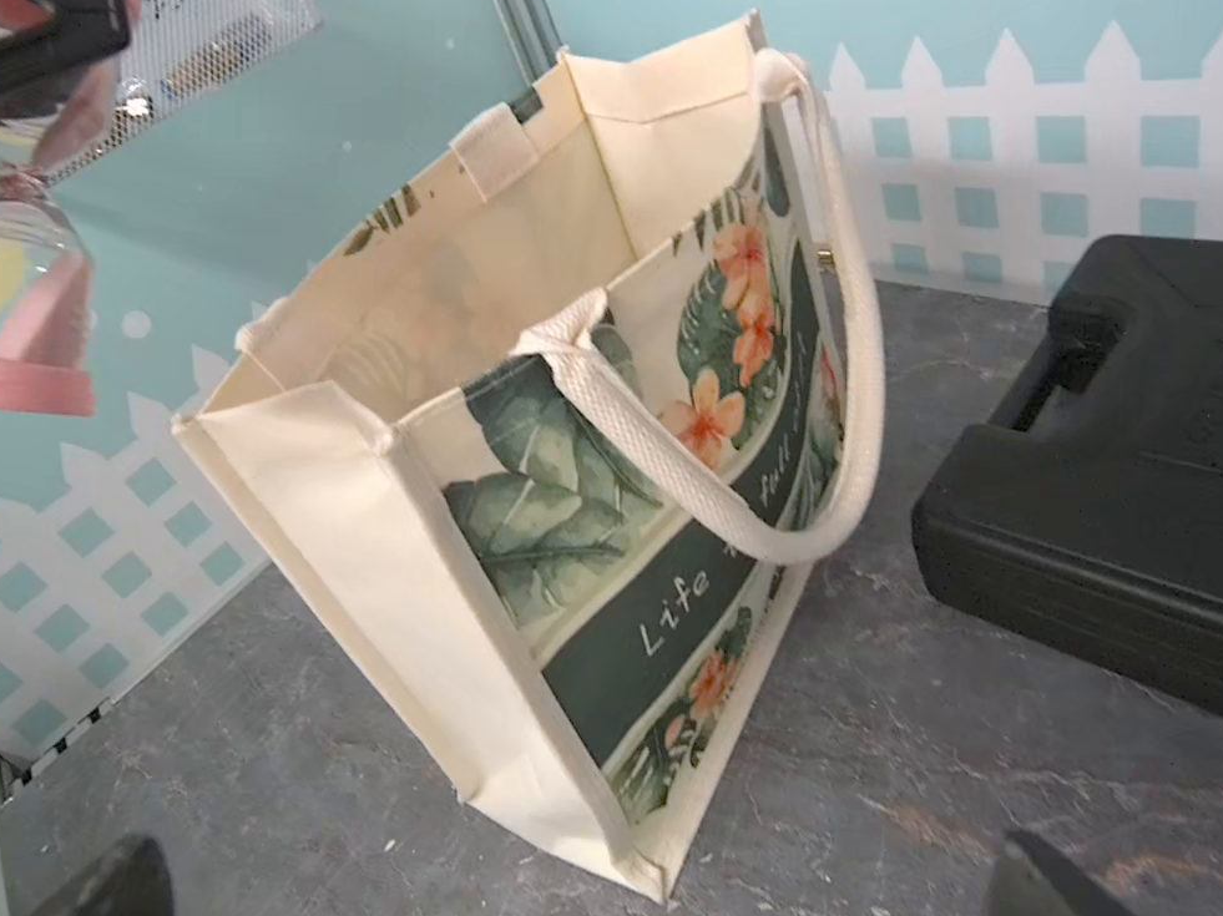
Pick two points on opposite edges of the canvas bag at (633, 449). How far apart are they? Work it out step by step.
Real span ≈ 28.5 cm
Endpoints: (375, 686), (860, 242)
Apparent span = √((860 − 375)² + (686 − 242)²) = 658 px
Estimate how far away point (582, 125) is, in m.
0.452
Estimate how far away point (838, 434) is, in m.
0.441
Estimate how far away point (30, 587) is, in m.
0.671
